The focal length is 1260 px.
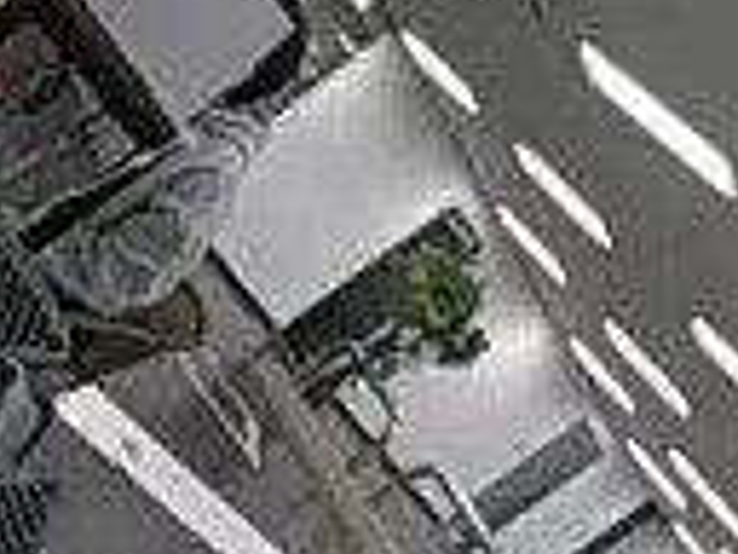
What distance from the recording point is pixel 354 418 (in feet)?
24.968

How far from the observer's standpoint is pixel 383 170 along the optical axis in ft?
24.082

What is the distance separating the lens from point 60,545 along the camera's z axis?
3300 mm

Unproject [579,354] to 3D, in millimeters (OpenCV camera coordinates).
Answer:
(1301, 488, 7644)

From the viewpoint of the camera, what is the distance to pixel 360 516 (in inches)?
285.98

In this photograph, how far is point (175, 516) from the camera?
14.738 feet

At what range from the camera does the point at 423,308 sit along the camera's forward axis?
757.5cm

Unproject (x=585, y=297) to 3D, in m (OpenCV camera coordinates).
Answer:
(1.304, 0.131, 7.489)

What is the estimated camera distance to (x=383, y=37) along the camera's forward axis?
7.488 meters

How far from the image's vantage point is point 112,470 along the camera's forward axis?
4.233 m

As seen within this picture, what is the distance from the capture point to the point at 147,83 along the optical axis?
6.632ft

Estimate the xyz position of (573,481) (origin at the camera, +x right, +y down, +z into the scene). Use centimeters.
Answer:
(125.4, 125.7, 751.7)
